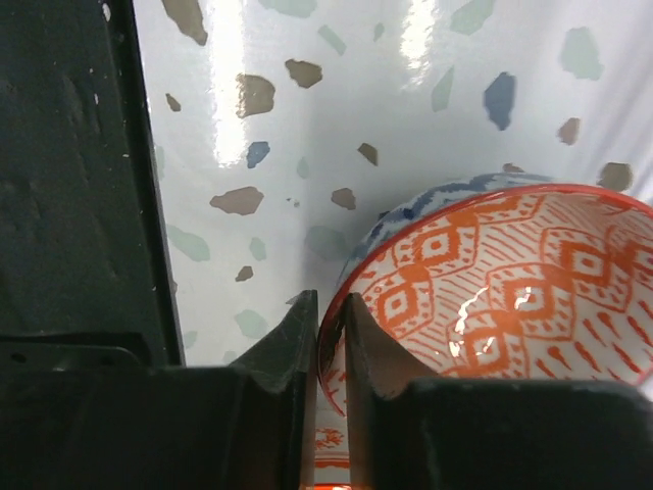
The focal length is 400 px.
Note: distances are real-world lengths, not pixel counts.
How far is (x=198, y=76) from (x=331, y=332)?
9.6cm

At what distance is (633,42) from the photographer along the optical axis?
0.13 metres

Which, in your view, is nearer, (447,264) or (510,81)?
(510,81)

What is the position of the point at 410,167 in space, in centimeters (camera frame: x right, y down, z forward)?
(2.9, -3.2, 15.4)

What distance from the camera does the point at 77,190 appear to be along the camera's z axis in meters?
0.15

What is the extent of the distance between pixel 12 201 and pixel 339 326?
133 mm

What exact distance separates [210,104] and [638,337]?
0.576 ft

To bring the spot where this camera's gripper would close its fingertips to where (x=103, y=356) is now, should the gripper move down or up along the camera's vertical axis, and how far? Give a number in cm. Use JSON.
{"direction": "down", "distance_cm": 3.3}

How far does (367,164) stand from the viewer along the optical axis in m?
0.15

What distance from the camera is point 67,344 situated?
0.19 m

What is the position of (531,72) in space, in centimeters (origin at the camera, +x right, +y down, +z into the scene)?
(6.8, -6.1, 13.7)

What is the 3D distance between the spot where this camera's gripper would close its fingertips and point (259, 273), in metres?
0.04

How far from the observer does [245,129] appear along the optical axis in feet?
0.47

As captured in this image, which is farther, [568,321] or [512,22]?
[568,321]

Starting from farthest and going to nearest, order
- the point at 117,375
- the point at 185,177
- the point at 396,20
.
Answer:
1. the point at 185,177
2. the point at 396,20
3. the point at 117,375

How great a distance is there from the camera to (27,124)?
13.6cm

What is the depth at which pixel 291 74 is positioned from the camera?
0.441 feet

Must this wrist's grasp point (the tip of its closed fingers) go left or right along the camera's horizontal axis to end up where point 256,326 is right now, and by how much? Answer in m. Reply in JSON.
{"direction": "left", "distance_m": 0.036}

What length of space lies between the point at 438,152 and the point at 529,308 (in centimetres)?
7.6

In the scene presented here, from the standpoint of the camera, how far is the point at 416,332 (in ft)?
0.56

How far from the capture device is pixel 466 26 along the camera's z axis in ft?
0.42

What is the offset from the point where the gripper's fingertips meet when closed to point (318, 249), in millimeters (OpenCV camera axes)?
(-5, -19, 23)

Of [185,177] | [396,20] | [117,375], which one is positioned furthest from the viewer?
[185,177]

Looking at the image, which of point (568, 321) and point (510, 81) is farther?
point (568, 321)

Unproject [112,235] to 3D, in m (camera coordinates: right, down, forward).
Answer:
(-0.090, -0.006, 0.162)

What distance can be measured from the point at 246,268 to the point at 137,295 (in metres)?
0.05

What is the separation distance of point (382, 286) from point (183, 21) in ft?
0.38
